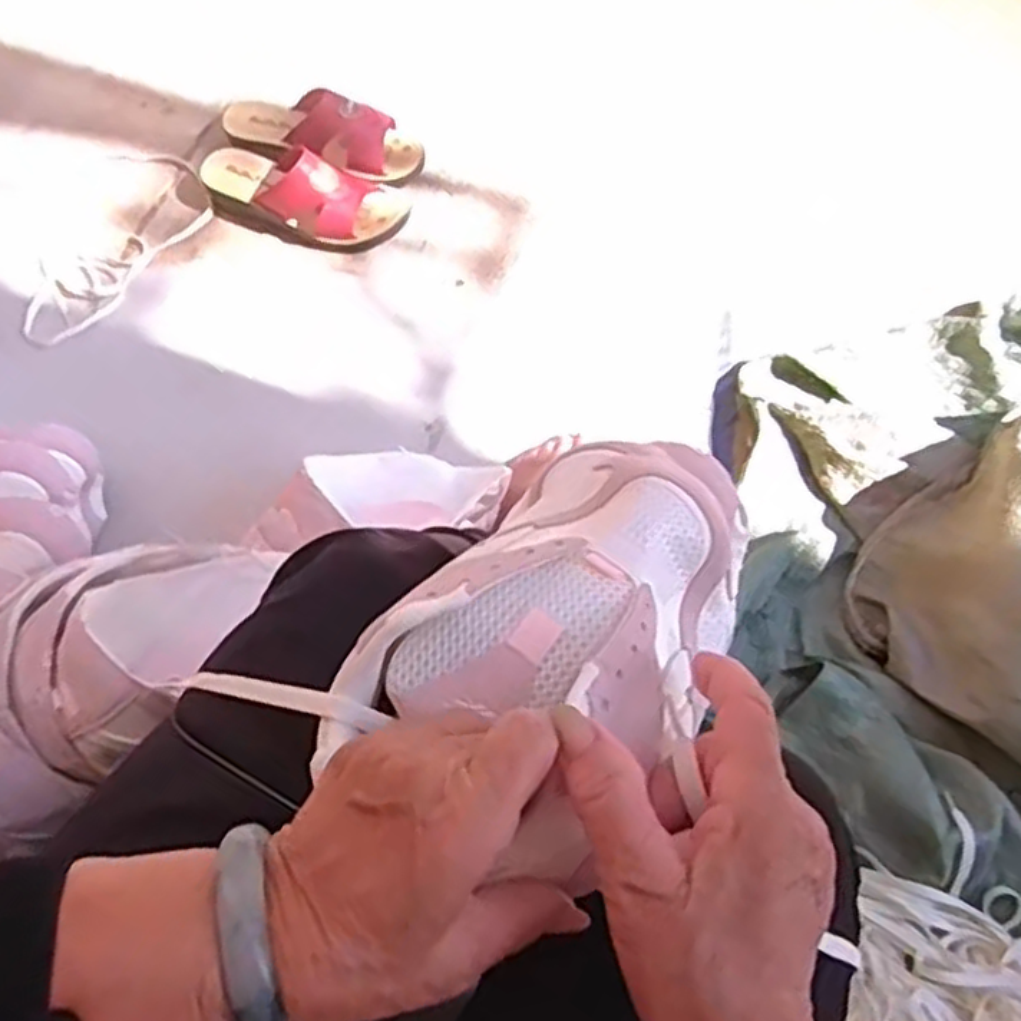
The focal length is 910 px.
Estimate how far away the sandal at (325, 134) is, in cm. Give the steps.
Endpoints: (223, 109), (425, 160)
True size: about 23.3 cm
Size in pixels = sqrt((425 - 223)^2 + (160 - 109)^2) = 208 px
Distance from the camera = focal length * true size / size in pixels = 910 * 23.3 / 208 = 101.9 cm
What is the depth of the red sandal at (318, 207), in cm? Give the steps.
Endpoints: (202, 161), (398, 231)
True size: about 22.5 cm
Size in pixels = sqrt((398 - 202)^2 + (231 - 161)^2) = 208 px
Distance from the camera = focal length * true size / size in pixels = 910 * 22.5 / 208 = 98.4 cm
